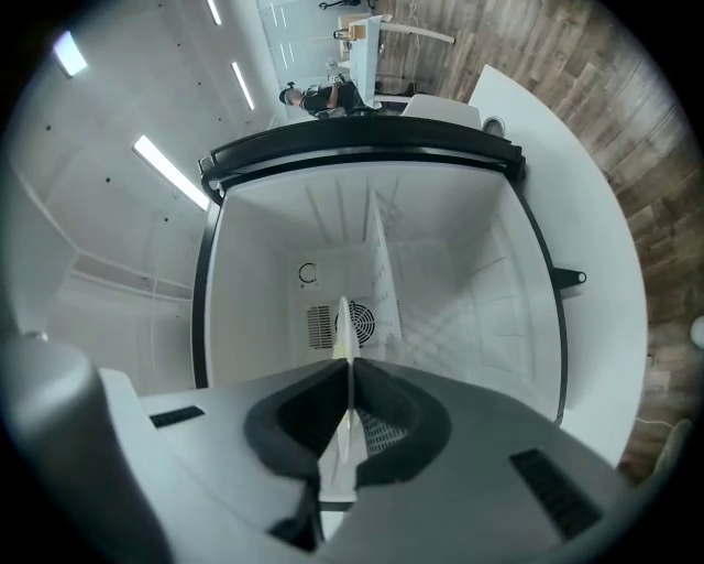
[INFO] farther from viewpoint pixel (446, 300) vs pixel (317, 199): pixel (446, 300)
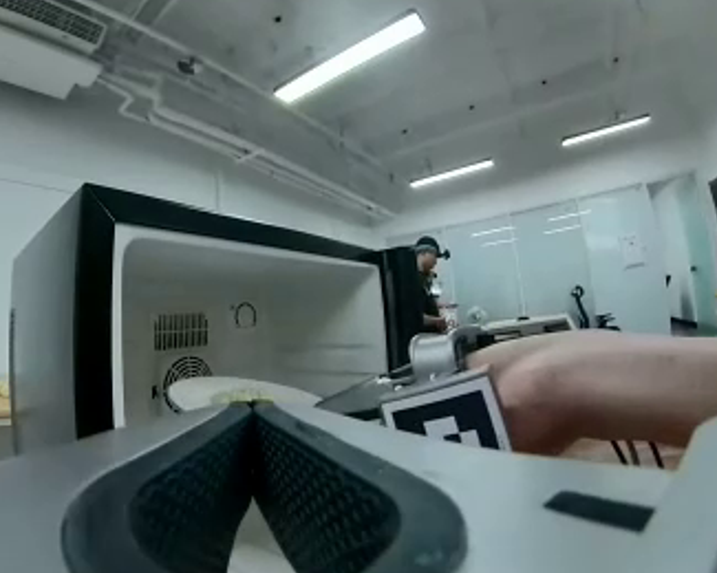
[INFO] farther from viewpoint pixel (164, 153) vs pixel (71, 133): pixel (164, 153)
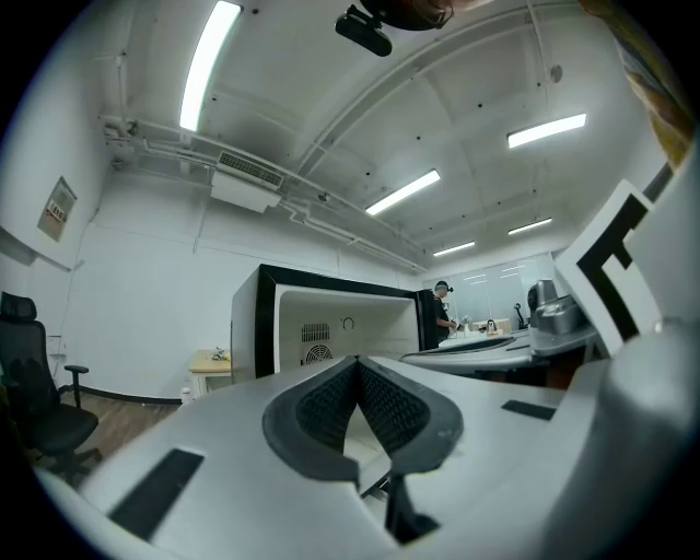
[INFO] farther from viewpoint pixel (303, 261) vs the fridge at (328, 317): pixel (303, 261)
